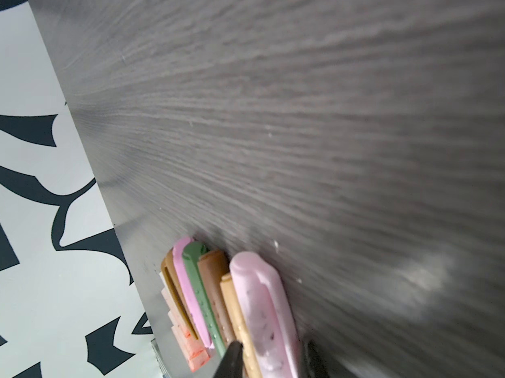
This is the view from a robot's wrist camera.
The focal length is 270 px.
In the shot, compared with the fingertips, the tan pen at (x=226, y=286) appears higher.
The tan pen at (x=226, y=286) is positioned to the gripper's left.
